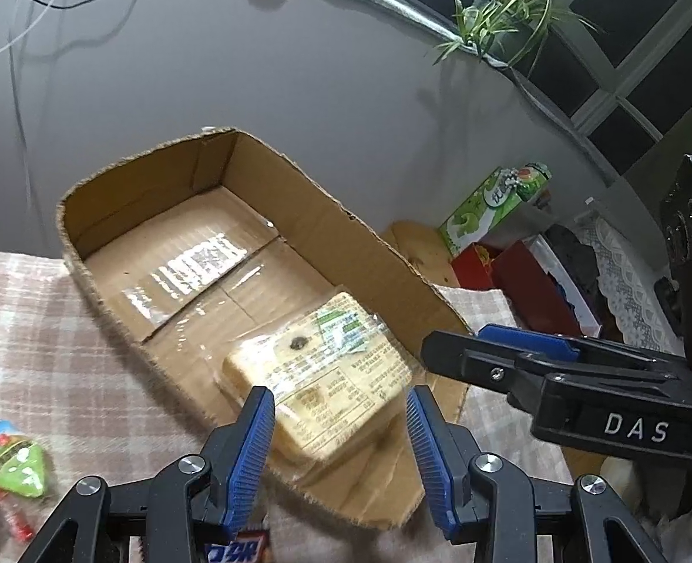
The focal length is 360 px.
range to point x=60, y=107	396 millimeters
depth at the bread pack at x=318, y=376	200 millimeters
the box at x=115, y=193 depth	199 millimeters
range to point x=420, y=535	207 millimeters
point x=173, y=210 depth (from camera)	261 millimeters
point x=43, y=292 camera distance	176 millimeters
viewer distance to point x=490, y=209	799 millimeters
